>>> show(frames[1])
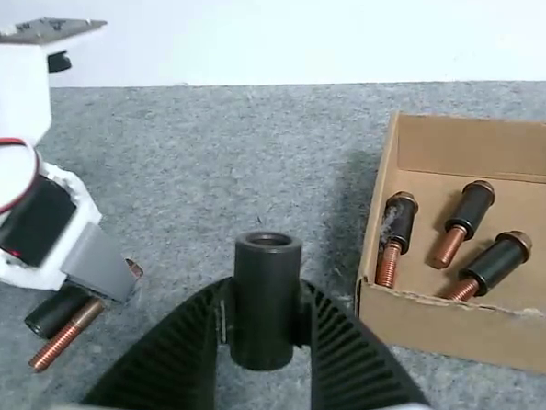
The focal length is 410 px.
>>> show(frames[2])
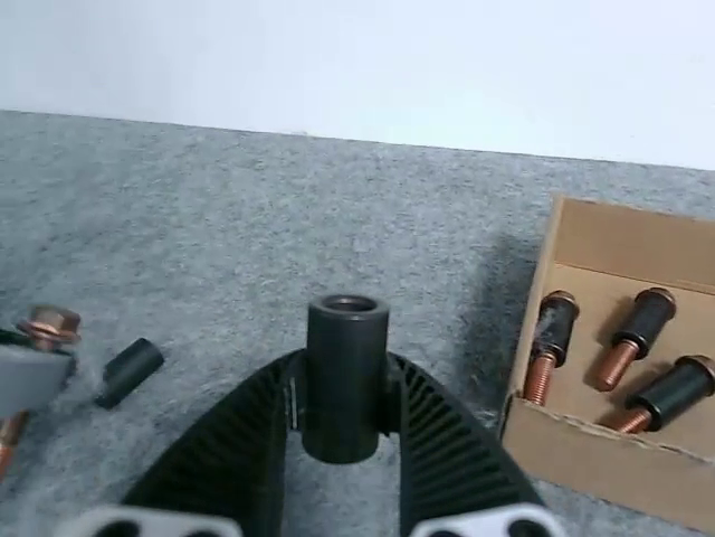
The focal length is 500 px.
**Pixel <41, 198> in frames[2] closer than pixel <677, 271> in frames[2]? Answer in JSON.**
{"answer": false}

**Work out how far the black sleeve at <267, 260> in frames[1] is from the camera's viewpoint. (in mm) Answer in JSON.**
{"answer_mm": 107}

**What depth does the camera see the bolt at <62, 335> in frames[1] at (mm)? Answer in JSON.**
{"answer_mm": 229}

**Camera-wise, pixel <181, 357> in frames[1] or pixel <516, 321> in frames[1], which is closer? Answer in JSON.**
{"answer": "pixel <181, 357> in frames[1]"}

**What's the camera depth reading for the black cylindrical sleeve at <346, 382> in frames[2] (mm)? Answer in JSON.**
{"answer_mm": 109}

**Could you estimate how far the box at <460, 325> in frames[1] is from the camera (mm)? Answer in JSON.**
{"answer_mm": 182}

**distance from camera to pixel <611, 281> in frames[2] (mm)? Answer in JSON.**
{"answer_mm": 304}

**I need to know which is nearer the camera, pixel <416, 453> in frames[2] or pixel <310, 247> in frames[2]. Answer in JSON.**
{"answer": "pixel <416, 453> in frames[2]"}

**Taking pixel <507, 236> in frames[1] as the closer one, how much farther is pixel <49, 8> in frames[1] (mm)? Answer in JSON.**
{"answer_mm": 203}

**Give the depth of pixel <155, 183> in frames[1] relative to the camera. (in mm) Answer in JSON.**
{"answer_mm": 337}

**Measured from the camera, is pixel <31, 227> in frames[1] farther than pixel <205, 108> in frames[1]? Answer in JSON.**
{"answer": false}

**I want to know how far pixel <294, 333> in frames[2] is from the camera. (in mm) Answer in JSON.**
{"answer_mm": 278}

